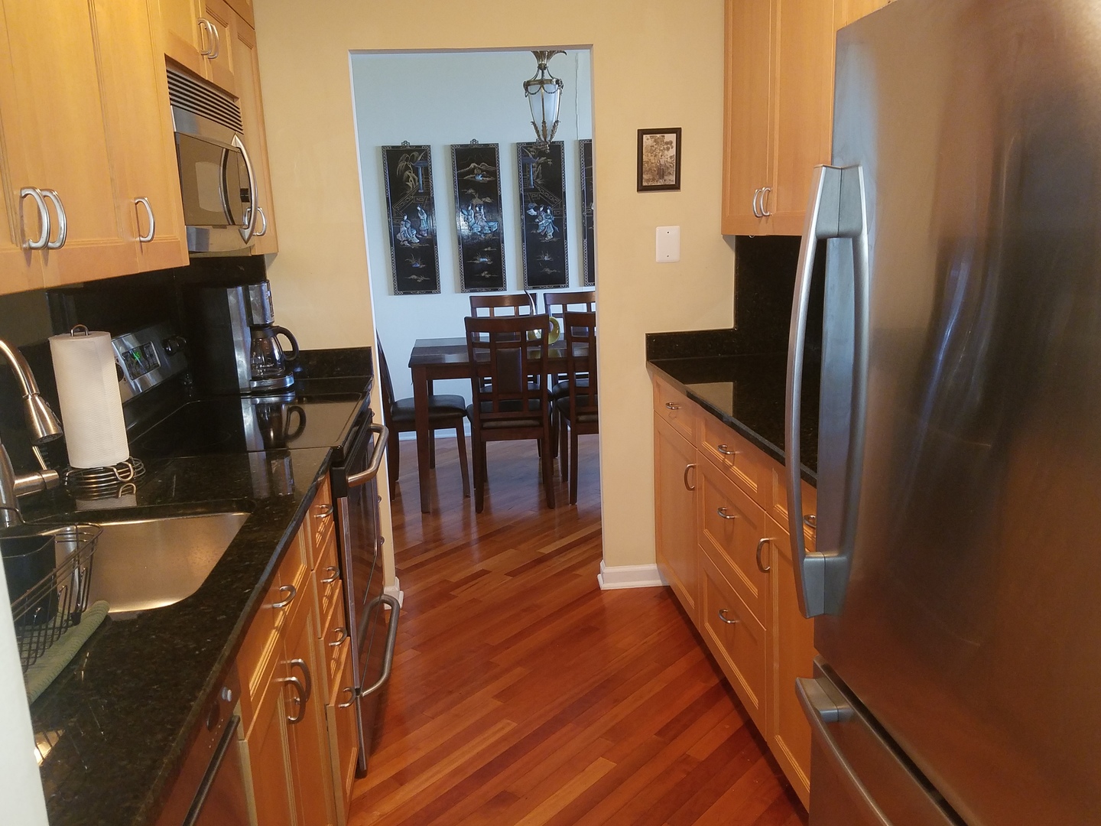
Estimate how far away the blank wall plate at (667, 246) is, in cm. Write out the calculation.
Opposite edges: (668, 225), (667, 262)
Actual span ≈ 13.5 cm
Apparent span = √((668 - 667)² + (262 - 225)²) = 37 px
Focal length ≈ 830 px
Distance from the camera = focal length × actual span / apparent span = 830 × 13.5 / 37 = 302.8 cm
